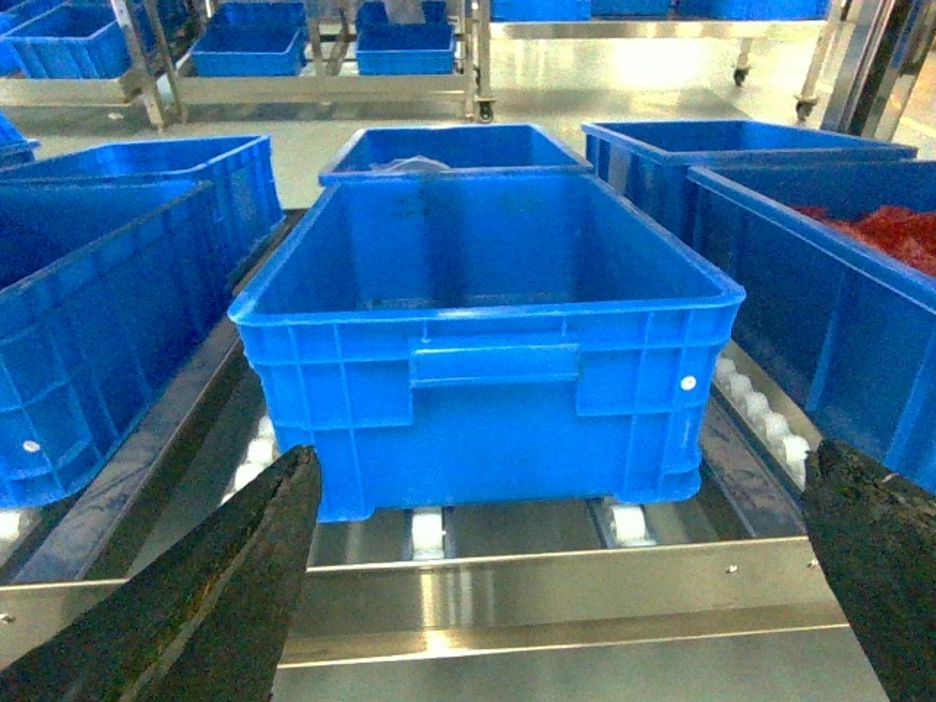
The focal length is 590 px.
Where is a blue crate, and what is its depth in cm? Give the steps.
Position in the image: (473, 337)
Edges: (247, 357), (730, 328)
Span in pixels = √((730 − 247)² + (357 − 328)²) = 484 px
True span ≈ 30.7 cm
Depth = focal length × true span ÷ span in pixels = 590 × 30.7 ÷ 484 = 37.4 cm
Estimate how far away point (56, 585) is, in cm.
36.4
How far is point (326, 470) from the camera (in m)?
0.397
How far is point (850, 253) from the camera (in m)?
0.470
